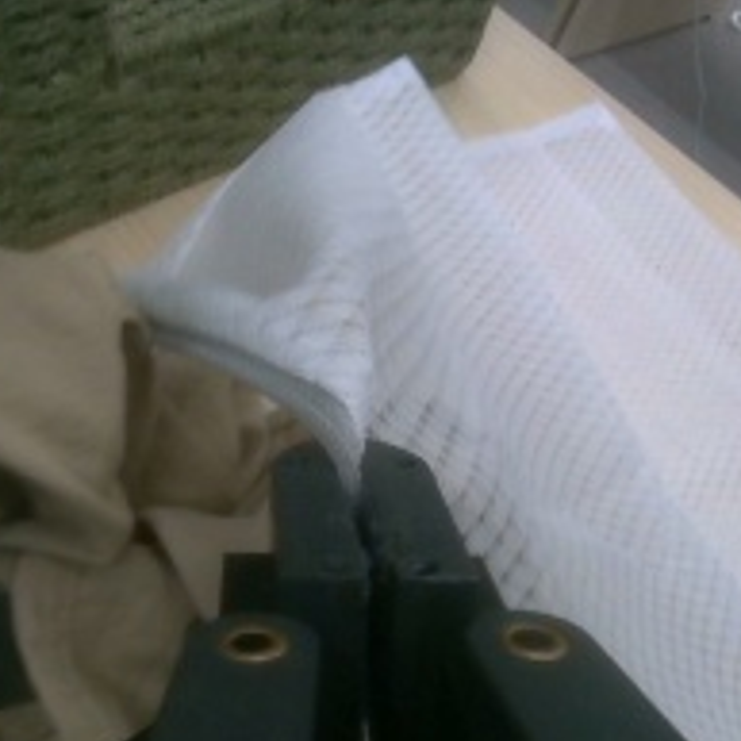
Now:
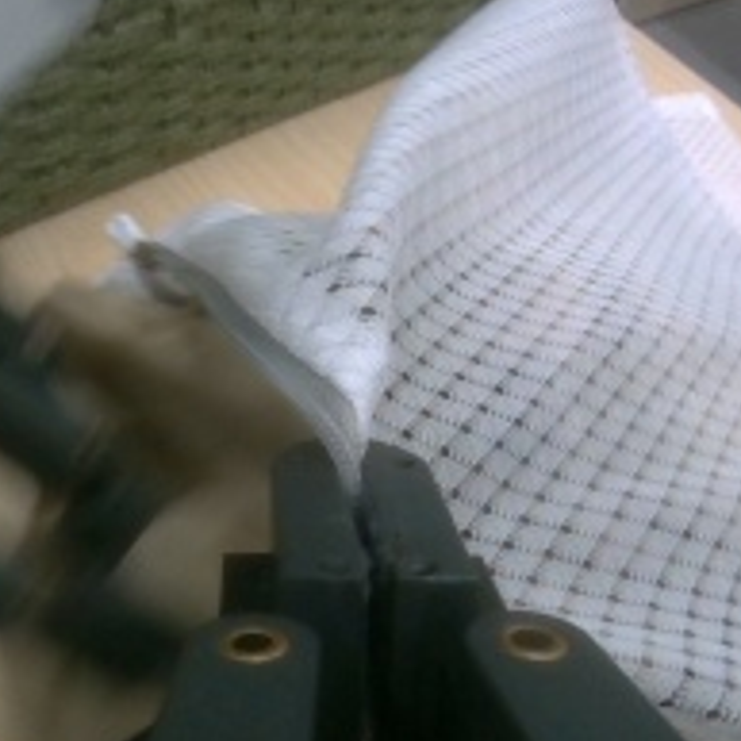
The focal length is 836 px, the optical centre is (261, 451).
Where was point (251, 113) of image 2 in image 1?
[198, 162]
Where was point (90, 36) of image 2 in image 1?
[25, 87]
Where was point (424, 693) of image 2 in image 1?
on the gripper
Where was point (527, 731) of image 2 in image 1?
on the gripper
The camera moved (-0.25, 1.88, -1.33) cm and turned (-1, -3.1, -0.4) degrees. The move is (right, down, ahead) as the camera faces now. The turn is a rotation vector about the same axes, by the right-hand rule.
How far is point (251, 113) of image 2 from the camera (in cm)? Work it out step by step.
Match in image 1: (198, 162)
Lens distortion: small
Corrected for the turn = (198, 162) rotated by (1, 3.1, 0.4) degrees = (245, 146)
Parallax in y = 146 - 113 = 33 px
Pixels from centre = 146 - 451 = -305 px
Depth = (focal length × move down - pixels from centre × move ahead) / parallax = (836 × 1.88 - (-305) × (-1.33)) / 33 = (1571.68 - 405.65) / 33 = 1166.03 / 33 = 35.3 cm
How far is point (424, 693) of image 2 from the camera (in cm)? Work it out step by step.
Match in image 1: it moves with the camera, so can't triangulate
Depth by eye ≈ 7.8 cm
